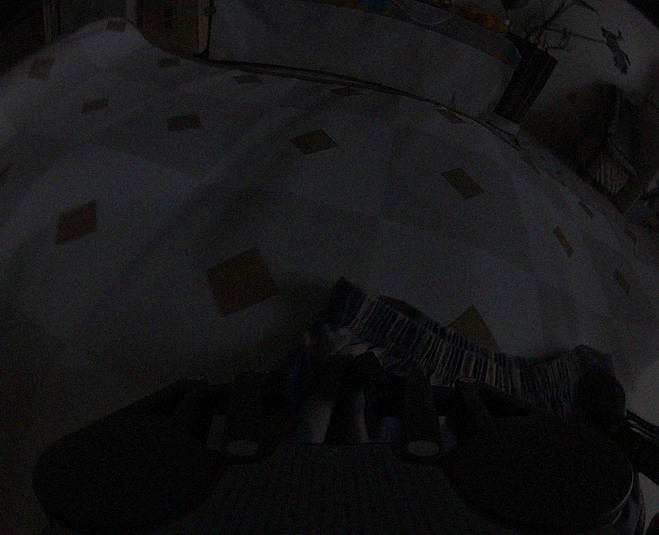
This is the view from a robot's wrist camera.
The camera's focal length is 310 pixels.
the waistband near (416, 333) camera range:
17.4 centimeters
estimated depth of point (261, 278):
20.7 centimeters
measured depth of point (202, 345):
16.8 centimeters
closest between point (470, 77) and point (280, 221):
point (280, 221)
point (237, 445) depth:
6.1 centimeters
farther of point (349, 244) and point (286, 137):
point (286, 137)
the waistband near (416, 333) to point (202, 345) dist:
12.6 centimeters
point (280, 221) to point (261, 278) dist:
5.7 centimeters
